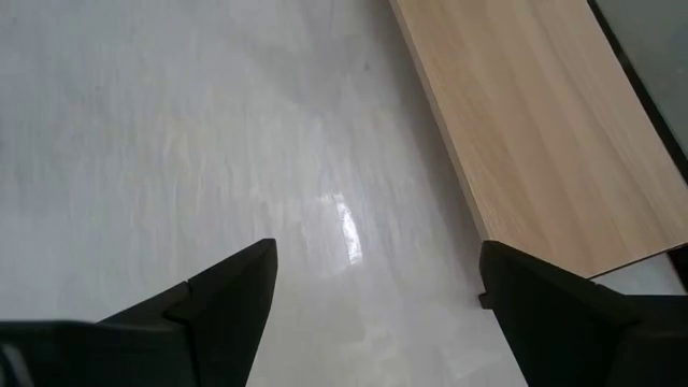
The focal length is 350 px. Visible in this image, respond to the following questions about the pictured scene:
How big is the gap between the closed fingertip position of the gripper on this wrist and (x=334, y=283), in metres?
0.183

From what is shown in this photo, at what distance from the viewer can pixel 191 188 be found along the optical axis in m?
0.278

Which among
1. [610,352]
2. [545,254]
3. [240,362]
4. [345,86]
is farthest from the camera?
[345,86]

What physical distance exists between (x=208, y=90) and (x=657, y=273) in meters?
0.451

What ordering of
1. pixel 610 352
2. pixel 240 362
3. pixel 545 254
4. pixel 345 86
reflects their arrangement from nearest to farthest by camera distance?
pixel 610 352
pixel 240 362
pixel 545 254
pixel 345 86

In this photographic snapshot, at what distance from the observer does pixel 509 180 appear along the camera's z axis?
0.883ft

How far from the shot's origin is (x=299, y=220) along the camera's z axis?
285mm

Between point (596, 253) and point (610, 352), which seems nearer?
point (610, 352)

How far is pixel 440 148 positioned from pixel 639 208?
16.5 centimetres

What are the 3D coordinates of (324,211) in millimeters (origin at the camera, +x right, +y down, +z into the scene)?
(-22, 13, 291)

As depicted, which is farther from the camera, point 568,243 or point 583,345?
point 568,243

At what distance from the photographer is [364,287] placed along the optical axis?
287 millimetres

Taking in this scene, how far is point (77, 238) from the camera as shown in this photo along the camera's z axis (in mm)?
257

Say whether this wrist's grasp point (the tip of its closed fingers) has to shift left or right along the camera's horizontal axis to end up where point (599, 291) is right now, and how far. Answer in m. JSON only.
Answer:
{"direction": "right", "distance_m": 0.041}

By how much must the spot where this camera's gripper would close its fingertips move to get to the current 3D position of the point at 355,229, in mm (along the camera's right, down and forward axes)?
(-7, 10, 185)

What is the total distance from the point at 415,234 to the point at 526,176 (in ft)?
0.326

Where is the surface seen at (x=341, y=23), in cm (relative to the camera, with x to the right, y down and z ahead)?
(-1.0, -17.1, 34.6)

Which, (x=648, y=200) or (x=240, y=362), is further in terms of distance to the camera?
(x=648, y=200)

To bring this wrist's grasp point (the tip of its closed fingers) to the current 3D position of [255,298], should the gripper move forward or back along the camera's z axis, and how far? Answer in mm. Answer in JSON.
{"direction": "back", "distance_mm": 22}

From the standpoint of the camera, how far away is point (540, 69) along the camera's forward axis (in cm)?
30.6

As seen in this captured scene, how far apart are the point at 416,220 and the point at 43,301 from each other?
0.285 meters

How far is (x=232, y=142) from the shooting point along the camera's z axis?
0.293 meters

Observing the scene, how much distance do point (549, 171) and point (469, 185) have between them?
0.239 feet

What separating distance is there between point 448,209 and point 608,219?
0.401ft

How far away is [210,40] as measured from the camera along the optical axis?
318 millimetres

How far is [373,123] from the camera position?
12.68 inches

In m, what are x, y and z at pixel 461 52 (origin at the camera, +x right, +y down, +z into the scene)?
(0.094, -0.122, 0.297)
